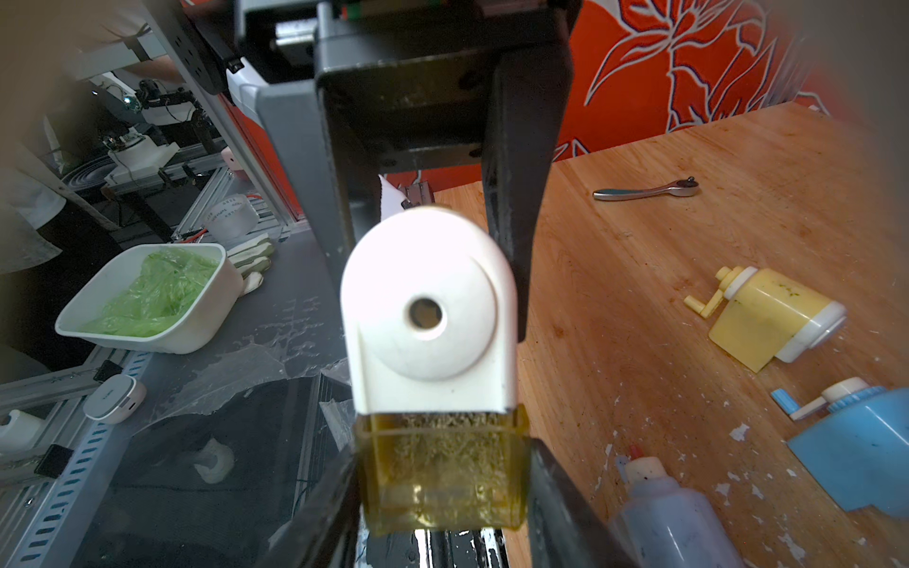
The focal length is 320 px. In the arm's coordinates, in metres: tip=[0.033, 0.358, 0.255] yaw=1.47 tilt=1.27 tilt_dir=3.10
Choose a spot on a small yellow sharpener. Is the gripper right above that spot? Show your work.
Small yellow sharpener: pixel (778, 318)
Going straight down, the gripper lands at: (446, 458)
Gap right in the picture: about 0.268 m
Gap up in the picture: about 0.147 m
Picture right, in the arm's axes = (cos(yaw), sin(yaw)) = (cos(1.47), sin(1.47)) = (0.101, 0.995)
Picture up, in the arm's axes = (-sin(yaw), cos(yaw)) = (-0.995, 0.101)
Move = gap right * picture right + gap up * picture up = 0.268 * (0.101, 0.995) + 0.147 * (-0.995, 0.101) = (-0.119, 0.282) m
Target = tip + move = (0.033, 0.358) + (-0.119, 0.282) = (-0.086, 0.640) m
Distance to move = sqrt((-0.119)^2 + 0.282^2) = 0.306 m
Lined up (within 0.02 m)? 0.306 >= 0.02, so no
